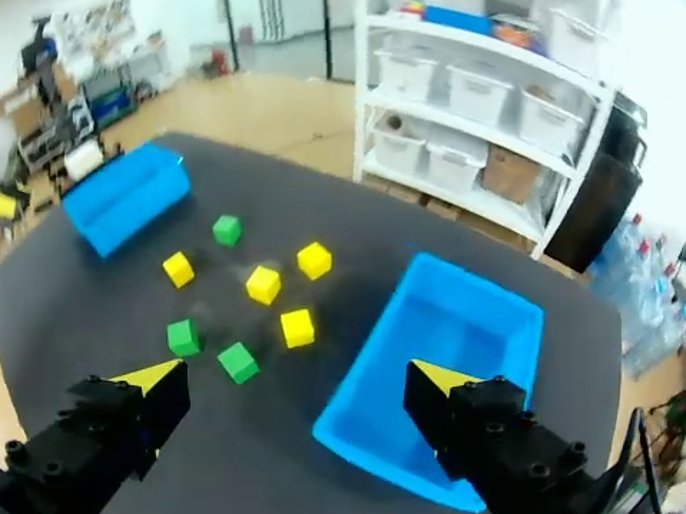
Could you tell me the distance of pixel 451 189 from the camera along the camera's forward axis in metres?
1.467

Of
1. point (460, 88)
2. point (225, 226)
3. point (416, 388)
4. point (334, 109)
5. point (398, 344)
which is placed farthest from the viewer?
point (334, 109)

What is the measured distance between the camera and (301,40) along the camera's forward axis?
9.783 feet

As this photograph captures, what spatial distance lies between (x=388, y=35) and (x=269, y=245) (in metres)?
1.623

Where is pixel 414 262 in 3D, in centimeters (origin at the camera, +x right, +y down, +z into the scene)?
(7.9, 0.6, 32.9)

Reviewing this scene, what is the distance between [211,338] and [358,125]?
4.596ft

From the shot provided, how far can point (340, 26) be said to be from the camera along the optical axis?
2629 mm

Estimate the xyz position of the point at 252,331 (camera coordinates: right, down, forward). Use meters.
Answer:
(-0.107, 0.090, 0.344)

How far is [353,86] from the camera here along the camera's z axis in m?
2.966

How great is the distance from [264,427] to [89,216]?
0.544 m

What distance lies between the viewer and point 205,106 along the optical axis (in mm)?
2759

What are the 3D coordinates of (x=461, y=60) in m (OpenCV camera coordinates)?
(0.621, -0.967, 1.194)

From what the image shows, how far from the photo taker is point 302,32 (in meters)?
2.862

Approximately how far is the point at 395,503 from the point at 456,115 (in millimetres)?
1387

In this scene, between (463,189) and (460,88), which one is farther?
(463,189)

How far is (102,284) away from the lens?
373 mm

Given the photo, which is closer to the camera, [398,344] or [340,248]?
[398,344]

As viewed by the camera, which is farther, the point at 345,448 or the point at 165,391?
the point at 345,448

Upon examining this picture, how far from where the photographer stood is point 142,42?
330.0 centimetres

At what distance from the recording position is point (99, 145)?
2333 millimetres

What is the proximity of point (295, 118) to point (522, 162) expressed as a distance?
1.859 m

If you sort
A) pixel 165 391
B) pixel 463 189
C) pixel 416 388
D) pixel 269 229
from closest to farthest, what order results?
pixel 165 391, pixel 416 388, pixel 269 229, pixel 463 189

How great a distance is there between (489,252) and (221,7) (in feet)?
15.309
